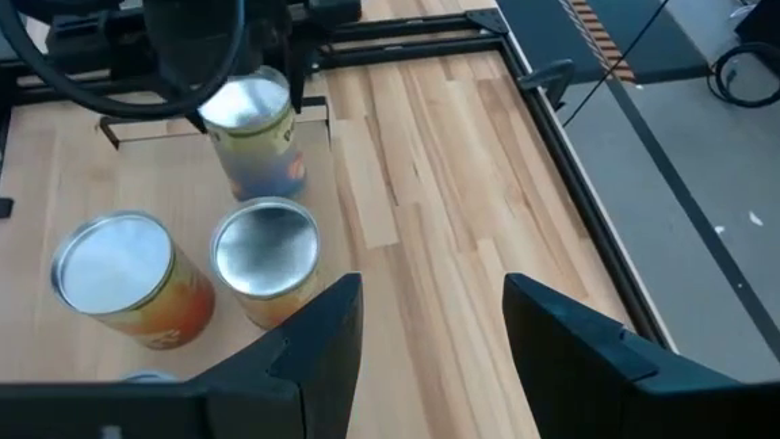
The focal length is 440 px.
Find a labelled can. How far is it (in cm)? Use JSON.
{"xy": [127, 281], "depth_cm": 26.4}
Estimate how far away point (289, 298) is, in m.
0.283
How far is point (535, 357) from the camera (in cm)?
8.9
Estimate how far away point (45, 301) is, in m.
0.482
